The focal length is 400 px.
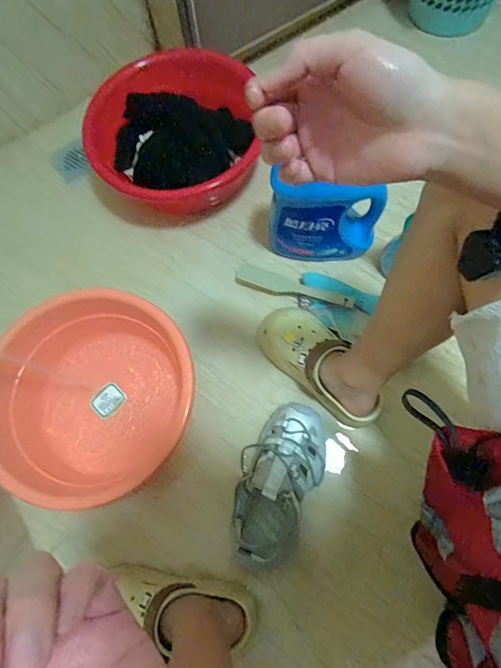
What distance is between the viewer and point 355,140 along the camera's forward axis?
245 mm

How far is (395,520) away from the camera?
0.64m

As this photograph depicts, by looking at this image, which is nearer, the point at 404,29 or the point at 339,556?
the point at 339,556

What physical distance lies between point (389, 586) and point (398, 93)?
2.136 feet

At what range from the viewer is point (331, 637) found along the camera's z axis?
581mm

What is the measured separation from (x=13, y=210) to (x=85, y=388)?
0.48 meters

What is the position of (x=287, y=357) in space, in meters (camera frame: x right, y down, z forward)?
(0.062, 0.040, 0.676)

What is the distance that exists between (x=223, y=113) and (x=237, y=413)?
0.60 metres

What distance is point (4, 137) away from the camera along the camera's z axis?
2.897 ft

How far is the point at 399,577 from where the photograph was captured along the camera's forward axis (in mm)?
603

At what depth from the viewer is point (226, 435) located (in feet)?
2.30

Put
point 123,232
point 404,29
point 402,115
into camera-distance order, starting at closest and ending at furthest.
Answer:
point 402,115
point 123,232
point 404,29

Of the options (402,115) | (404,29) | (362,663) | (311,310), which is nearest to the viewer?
(402,115)

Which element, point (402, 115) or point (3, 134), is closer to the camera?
point (402, 115)

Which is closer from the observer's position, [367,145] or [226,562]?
[367,145]

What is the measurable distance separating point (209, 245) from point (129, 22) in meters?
0.53

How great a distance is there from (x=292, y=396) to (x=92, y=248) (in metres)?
0.52

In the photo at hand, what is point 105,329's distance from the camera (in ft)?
2.38

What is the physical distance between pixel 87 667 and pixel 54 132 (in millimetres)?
1047

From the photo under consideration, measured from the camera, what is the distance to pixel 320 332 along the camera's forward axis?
0.68m

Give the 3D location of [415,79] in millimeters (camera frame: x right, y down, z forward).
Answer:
(88, -136, 213)

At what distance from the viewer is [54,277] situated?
828 millimetres

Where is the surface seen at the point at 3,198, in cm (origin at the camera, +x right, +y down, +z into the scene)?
(-55.7, -30.6, 89.8)
